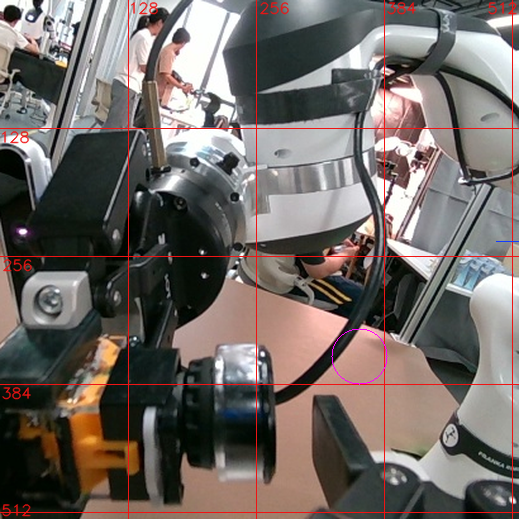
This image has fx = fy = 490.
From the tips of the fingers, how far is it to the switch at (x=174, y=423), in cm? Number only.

3.5

